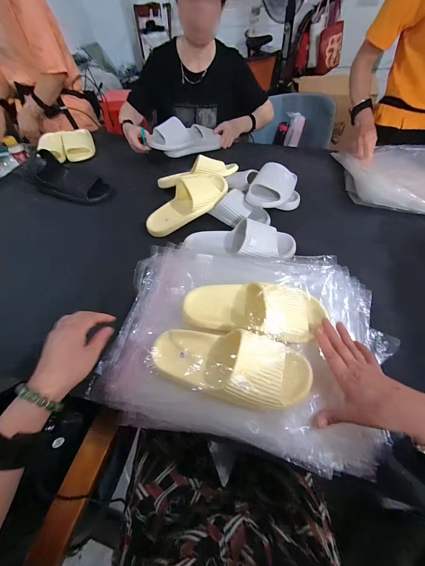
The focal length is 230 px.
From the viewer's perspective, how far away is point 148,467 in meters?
0.468

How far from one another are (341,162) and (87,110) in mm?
1208

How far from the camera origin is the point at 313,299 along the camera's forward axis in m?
0.410

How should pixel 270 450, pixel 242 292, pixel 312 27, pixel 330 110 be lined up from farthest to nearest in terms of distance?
pixel 312 27 > pixel 330 110 > pixel 242 292 > pixel 270 450

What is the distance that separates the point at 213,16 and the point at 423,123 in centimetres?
77.3

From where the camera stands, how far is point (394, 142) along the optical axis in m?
0.777

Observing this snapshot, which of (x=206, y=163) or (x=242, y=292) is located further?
(x=206, y=163)

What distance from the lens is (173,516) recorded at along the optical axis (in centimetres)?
40.2

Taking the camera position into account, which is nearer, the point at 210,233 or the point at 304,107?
the point at 210,233

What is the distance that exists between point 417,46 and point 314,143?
669mm

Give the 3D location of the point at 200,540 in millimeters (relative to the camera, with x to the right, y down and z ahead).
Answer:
(-15, 334, 292)

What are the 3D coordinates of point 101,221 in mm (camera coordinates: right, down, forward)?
(-393, -219, 802)

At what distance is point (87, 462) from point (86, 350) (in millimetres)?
302

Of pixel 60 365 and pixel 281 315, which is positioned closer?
pixel 60 365

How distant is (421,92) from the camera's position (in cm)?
67.9

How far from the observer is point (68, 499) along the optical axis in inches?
16.67

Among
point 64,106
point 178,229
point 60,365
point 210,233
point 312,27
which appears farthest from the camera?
point 312,27

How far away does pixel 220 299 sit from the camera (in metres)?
0.439

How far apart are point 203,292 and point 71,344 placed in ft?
0.761

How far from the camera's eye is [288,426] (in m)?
0.328

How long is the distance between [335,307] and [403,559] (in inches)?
24.05

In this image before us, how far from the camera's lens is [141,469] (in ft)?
1.548

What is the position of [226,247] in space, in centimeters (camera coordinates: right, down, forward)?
(3.4, -8.9, 57.2)
